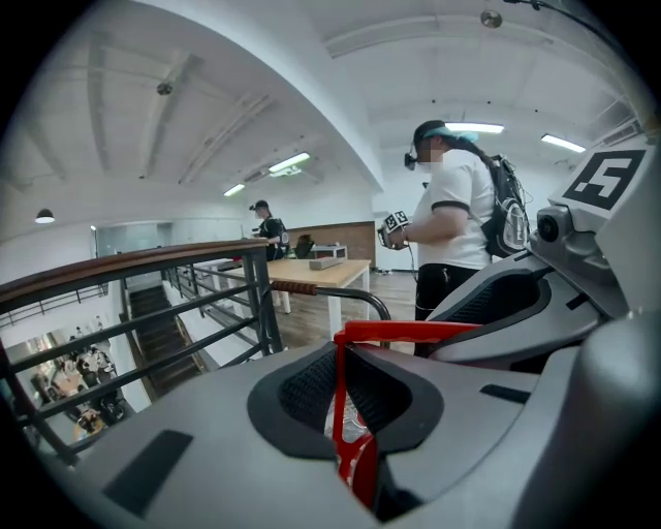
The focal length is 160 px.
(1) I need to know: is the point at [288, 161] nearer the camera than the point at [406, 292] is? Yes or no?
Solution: No
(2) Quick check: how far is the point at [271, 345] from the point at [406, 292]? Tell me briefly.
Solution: Around 235 centimetres, point to point.
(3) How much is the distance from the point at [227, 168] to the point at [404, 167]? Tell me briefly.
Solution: 509 centimetres
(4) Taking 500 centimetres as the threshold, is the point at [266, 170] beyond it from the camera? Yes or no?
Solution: No
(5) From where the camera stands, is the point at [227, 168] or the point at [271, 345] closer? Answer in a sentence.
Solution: The point at [271, 345] is closest.
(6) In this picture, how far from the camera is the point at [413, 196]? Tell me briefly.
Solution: About 346 centimetres from the camera.
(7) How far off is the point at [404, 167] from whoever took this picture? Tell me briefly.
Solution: Maybe 339 centimetres.
